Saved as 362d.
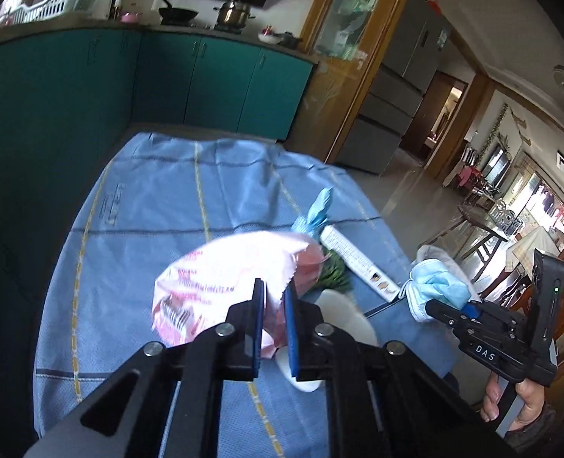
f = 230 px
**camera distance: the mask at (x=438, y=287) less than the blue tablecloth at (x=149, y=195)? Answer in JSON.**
{"estimate": true}

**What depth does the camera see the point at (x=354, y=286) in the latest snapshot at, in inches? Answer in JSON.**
{"estimate_in": 11.6}

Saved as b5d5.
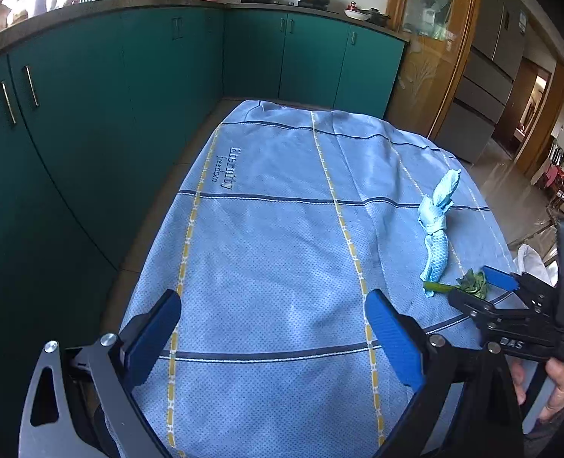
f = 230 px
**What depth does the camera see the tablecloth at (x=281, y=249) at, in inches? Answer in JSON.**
{"estimate_in": 8.4}

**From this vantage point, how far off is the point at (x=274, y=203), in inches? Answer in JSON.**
{"estimate_in": 9.9}

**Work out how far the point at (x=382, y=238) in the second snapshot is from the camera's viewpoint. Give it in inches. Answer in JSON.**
{"estimate_in": 9.3}

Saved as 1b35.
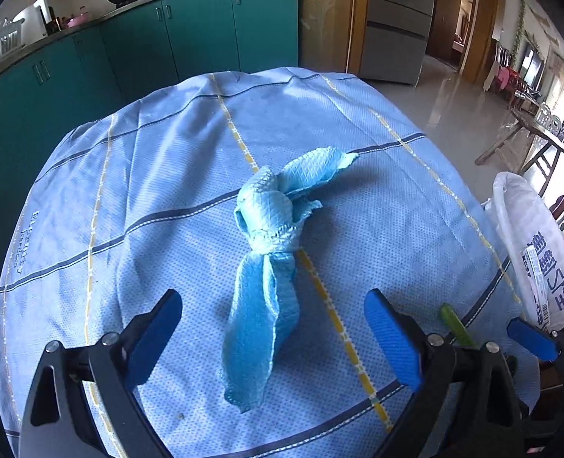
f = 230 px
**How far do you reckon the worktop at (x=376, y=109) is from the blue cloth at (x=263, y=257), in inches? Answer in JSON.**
{"estimate_in": 9.5}

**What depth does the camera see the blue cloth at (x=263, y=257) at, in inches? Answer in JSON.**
{"estimate_in": 4.6}

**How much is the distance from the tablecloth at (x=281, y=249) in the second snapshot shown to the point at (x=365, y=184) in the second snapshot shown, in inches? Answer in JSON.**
{"estimate_in": 6.2}

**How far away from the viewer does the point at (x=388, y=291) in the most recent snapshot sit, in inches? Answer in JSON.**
{"estimate_in": 5.0}

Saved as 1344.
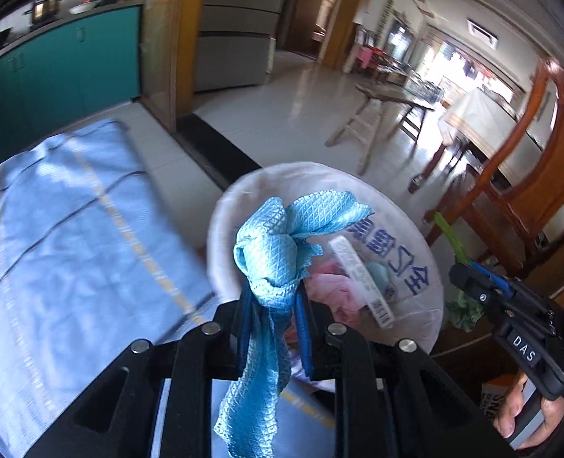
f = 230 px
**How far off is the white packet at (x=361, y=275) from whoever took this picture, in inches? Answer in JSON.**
{"estimate_in": 11.0}

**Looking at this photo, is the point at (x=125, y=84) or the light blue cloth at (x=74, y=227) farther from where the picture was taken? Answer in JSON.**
{"estimate": "point at (x=125, y=84)"}

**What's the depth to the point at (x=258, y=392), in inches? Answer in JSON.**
{"estimate_in": 3.4}

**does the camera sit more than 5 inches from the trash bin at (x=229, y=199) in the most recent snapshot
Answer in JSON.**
{"estimate": true}

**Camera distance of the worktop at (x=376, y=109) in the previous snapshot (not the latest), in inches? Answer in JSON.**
{"estimate_in": 9.5}

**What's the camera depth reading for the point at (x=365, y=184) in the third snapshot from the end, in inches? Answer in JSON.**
{"estimate_in": 11.6}

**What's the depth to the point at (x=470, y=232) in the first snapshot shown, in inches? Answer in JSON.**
{"estimate_in": 42.9}

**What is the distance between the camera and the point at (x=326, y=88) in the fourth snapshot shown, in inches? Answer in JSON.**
{"estimate_in": 87.2}

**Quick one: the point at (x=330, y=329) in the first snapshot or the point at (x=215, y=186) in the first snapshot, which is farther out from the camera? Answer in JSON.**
{"estimate": "point at (x=215, y=186) in the first snapshot"}

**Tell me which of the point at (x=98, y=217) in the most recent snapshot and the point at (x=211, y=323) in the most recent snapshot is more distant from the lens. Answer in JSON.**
{"estimate": "point at (x=98, y=217) in the most recent snapshot"}

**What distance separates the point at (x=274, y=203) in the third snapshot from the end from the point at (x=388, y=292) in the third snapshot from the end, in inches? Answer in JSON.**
{"estimate_in": 5.9}

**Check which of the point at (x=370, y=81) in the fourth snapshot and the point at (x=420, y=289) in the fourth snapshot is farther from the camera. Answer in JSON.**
{"estimate": "point at (x=370, y=81) in the fourth snapshot"}

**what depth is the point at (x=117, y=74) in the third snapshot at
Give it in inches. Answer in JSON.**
{"estimate_in": 38.1}

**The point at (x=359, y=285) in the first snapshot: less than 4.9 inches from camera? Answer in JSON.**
{"estimate": false}

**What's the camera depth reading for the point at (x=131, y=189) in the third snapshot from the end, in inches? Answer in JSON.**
{"estimate_in": 25.6}

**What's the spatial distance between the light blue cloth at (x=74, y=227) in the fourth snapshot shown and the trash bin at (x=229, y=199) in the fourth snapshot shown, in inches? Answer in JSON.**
{"estimate_in": 6.5}

